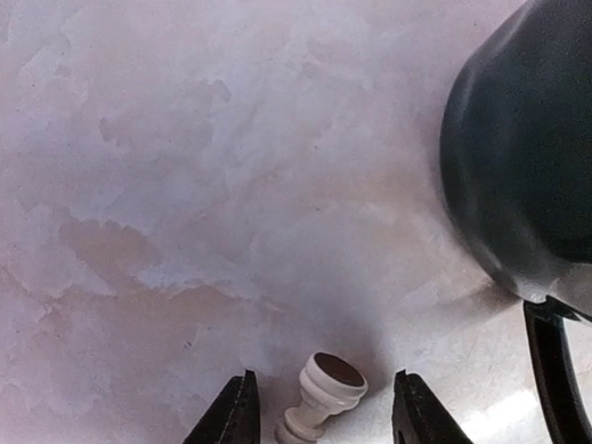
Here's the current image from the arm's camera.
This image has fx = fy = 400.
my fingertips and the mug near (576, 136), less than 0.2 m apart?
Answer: yes
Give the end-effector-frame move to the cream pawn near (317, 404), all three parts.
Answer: It needs 0.002 m left, 0.001 m down and 0.003 m back.
